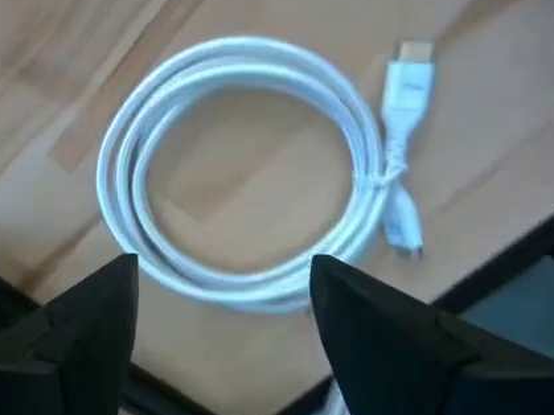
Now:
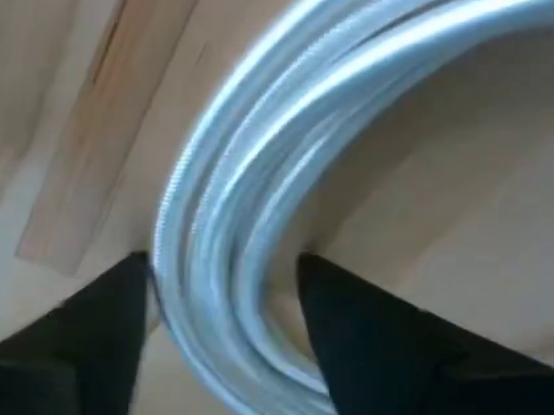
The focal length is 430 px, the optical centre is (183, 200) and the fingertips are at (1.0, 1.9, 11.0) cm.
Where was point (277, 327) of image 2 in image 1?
[155, 221]
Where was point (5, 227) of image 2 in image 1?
[47, 139]
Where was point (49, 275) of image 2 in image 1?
[59, 171]
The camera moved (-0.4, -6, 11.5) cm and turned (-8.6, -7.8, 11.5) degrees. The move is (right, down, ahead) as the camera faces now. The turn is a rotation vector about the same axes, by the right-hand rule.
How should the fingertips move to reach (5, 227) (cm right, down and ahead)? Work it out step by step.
Match in image 1: (47, 139)
Lens distortion: small
Without the rotation = (47, 139) rotated by (8.6, 7.8, -11.5) degrees = (90, 98)
Disparity in y = 98 - 227 = -129 px
Pixels from centre = 98 - 200 = -102 px
Depth = (focal length × move down - pixels from centre × move ahead) / disparity = (430 × (-6) - (-102) × 11.5) / (-129) = (-2580 - (-1173)) / (-129) = -1407 / (-129) = 10.9 cm
Right of the camera = (x - centre x) × depth / focal length = (5 - 183) × 10.9 / 430 = -4.5 cm
Down from the camera = (y - centre y) × depth / focal length = (227 - 200) × 10.9 / 430 = 0.7 cm
From the fingertips = (right, down, depth) - fingertips = (-4.5, 0.7, 10.9) - (1.0, 1.9, 11.0) = (-5.5, -1.2, -0.1) cm
Would the fingertips close on that exact spot? no
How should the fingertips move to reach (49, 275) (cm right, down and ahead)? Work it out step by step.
Match in image 1: (59, 171)
Lens distortion: small
Without the rotation = (59, 171) rotated by (8.6, 7.8, -11.5) degrees = (109, 127)
Disparity in y = 127 - 275 = -148 px
Pixels from centre = 127 - 200 = -73 px
Depth = (focal length × move down - pixels from centre × move ahead) / disparity = (430 × (-6) - (-73) × 11.5) / (-148) = (-2580 - (-839.5)) / (-148) = -1740.5 / (-148) = 11.8 cm
Right of the camera = (x - centre x) × depth / focal length = (49 - 183) × 11.8 / 430 = -3.7 cm
Down from the camera = (y - centre y) × depth / focal length = (275 - 200) × 11.8 / 430 = 2.1 cm
From the fingertips = (right, down, depth) - fingertips = (-3.7, 2.1, 11.8) - (1.0, 1.9, 11.0) = (-4.7, 0.2, 0.8) cm
Would the fingertips close on that exact spot? maybe
